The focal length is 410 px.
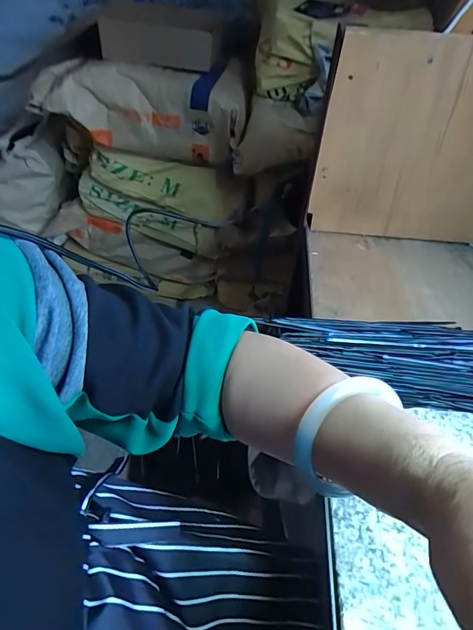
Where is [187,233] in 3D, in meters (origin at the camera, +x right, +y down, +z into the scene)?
(-0.147, -0.246, 1.238)

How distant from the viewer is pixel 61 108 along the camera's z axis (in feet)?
3.14

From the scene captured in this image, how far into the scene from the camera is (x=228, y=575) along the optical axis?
449 millimetres

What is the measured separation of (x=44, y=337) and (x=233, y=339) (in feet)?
0.40

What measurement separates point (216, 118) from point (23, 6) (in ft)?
2.78

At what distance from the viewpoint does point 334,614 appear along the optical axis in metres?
0.31

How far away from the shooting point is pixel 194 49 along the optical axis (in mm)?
980

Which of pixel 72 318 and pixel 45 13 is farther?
pixel 45 13

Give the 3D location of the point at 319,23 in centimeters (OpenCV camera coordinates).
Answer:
(17.7, -62.1, 87.2)

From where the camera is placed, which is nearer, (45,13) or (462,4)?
(462,4)

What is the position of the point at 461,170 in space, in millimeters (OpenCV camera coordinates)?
(357, -229, 649)

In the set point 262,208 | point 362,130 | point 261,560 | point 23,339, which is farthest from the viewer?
point 262,208

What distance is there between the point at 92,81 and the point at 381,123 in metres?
0.71

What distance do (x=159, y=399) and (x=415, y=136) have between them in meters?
0.54

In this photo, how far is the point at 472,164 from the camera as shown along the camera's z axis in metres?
0.64

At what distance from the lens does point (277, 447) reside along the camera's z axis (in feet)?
0.80

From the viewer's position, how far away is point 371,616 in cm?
30.6

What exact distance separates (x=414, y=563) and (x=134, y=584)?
9.56 inches

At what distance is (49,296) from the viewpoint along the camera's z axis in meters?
0.23

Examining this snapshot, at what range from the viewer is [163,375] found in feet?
0.86

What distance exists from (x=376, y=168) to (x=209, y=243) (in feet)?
2.21

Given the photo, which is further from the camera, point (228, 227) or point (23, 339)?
point (228, 227)

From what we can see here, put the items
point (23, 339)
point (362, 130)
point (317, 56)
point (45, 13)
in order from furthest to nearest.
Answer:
point (45, 13), point (317, 56), point (362, 130), point (23, 339)
